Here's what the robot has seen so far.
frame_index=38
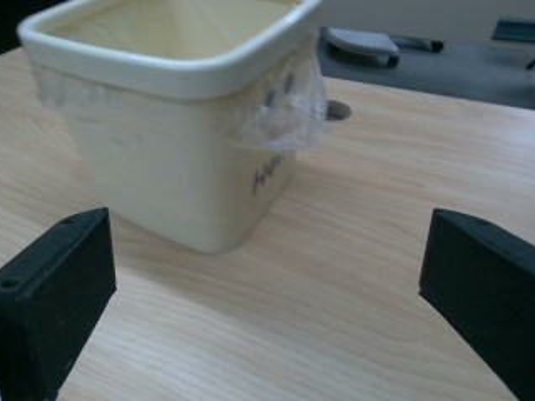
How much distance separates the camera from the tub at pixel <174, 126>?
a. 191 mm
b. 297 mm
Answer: a. 191 mm
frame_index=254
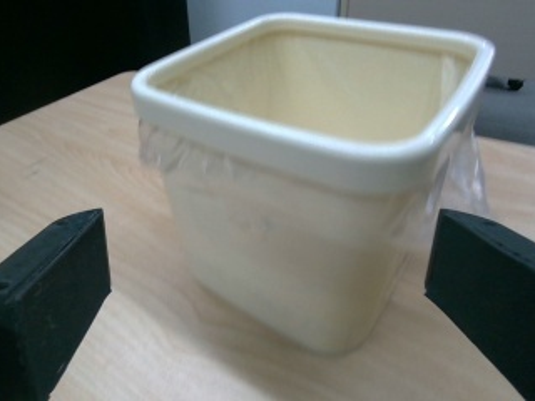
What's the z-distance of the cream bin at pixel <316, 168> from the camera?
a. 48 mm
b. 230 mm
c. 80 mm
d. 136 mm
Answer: d. 136 mm
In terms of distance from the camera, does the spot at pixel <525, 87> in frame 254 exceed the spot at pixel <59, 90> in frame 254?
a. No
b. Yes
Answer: b. Yes
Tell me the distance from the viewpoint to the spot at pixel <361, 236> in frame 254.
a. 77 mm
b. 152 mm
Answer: b. 152 mm
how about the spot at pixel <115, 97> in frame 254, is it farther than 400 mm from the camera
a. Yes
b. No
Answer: a. Yes
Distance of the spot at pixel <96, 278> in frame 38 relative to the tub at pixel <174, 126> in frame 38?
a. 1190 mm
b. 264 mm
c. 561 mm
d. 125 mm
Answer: d. 125 mm
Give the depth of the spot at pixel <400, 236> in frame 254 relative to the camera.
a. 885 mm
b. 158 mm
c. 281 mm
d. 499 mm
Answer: b. 158 mm
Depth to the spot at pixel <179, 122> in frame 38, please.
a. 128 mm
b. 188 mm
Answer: b. 188 mm
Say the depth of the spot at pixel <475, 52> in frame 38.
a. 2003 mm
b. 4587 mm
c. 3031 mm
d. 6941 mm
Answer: a. 2003 mm
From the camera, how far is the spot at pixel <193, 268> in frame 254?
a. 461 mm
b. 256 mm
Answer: b. 256 mm
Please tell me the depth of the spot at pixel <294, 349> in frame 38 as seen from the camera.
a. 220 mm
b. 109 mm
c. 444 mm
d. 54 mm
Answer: a. 220 mm
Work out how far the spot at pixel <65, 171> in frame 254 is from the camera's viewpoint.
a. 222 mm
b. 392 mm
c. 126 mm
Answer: b. 392 mm
